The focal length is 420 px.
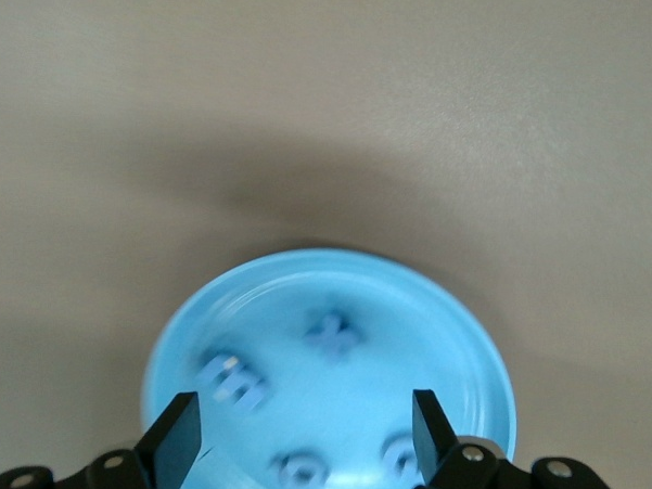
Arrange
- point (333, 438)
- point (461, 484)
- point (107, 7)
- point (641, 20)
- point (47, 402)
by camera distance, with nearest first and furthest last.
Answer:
1. point (461, 484)
2. point (641, 20)
3. point (107, 7)
4. point (333, 438)
5. point (47, 402)

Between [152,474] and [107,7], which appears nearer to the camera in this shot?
[152,474]

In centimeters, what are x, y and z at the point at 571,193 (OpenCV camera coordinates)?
(12.2, -2.5, 20.5)

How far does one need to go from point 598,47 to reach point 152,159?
0.227 meters

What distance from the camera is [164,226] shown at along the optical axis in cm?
23.5

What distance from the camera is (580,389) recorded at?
0.224 m

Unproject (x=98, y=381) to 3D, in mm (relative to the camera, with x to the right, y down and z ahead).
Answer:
(-141, 85, 260)

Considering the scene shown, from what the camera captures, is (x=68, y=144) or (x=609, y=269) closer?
(x=609, y=269)

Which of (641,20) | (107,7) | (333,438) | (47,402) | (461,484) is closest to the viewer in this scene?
(461,484)

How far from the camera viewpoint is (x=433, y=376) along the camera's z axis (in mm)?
229

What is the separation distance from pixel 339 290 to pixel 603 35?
6.85 inches

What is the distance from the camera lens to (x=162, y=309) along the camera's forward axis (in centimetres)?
24.5

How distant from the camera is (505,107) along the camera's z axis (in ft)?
0.661

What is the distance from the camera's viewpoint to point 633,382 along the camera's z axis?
220 mm

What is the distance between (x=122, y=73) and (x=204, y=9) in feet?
0.180

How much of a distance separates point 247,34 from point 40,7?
0.109 m

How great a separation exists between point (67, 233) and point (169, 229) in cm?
6.2

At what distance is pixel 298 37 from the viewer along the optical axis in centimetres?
20.6

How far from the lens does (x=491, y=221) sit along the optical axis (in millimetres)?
213

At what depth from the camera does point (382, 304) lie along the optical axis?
224 mm

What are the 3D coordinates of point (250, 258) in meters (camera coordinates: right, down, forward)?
(-0.042, 0.008, 0.233)

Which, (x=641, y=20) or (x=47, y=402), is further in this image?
(x=47, y=402)

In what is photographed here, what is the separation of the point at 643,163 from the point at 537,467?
0.562 ft
